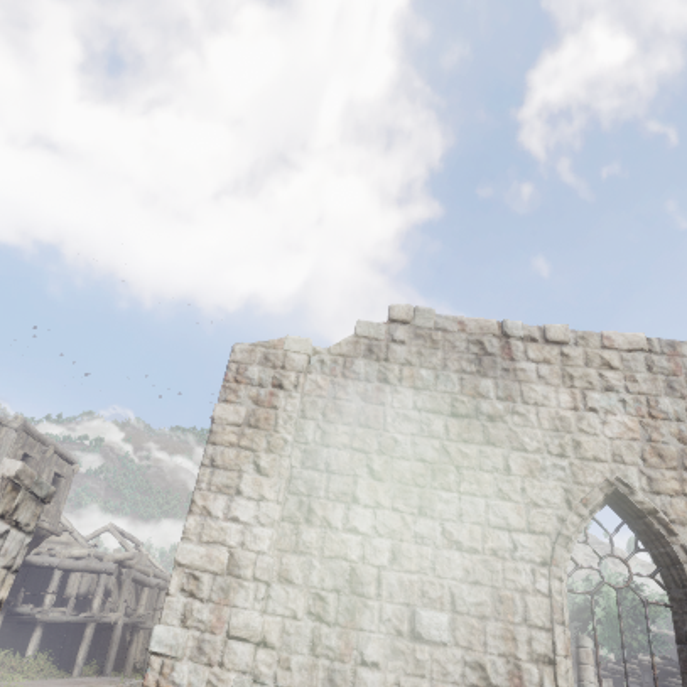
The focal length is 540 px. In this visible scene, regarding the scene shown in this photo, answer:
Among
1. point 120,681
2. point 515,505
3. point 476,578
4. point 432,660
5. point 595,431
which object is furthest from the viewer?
point 120,681

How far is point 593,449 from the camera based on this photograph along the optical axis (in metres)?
8.49

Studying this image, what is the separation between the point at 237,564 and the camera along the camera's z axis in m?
7.25

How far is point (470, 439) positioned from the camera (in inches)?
337

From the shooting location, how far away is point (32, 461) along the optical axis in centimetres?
2069

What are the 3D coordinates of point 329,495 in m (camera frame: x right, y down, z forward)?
(-0.20, 2.32, 8.06)

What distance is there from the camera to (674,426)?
8.66 m

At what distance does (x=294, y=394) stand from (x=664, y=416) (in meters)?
5.94

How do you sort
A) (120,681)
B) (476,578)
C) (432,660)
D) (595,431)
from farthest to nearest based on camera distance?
(120,681) > (595,431) > (476,578) > (432,660)

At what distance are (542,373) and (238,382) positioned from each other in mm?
5100

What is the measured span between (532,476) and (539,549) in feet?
3.50

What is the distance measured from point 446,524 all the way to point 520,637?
1.70 m

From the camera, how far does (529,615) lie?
7263 millimetres

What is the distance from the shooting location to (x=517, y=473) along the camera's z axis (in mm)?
8296

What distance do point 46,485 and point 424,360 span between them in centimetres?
722

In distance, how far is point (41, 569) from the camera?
1094 inches

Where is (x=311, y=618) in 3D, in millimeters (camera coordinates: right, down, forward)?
(-434, 3758, 7176)

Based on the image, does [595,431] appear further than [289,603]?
Yes

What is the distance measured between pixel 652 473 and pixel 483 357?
309 centimetres

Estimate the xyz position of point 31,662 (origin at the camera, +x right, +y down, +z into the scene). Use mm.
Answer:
(-13623, 14000, 22725)

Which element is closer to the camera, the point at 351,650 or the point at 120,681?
the point at 351,650

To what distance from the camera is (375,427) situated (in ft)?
28.4

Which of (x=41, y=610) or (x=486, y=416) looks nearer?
(x=486, y=416)
